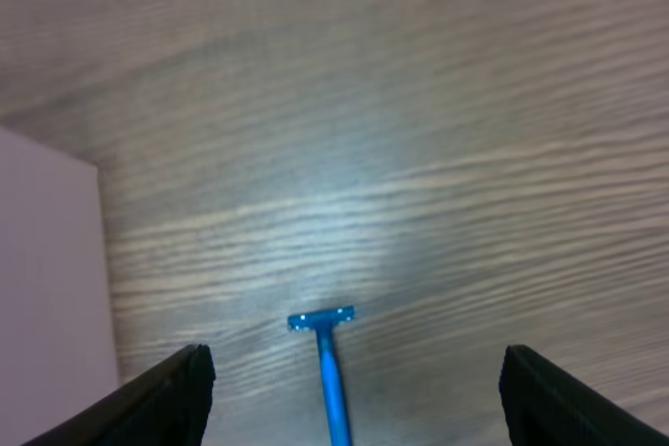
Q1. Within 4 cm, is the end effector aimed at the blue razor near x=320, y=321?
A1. no

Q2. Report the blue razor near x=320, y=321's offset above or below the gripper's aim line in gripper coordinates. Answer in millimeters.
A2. down 84 mm

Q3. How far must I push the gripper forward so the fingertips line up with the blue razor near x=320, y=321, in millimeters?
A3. 124 mm

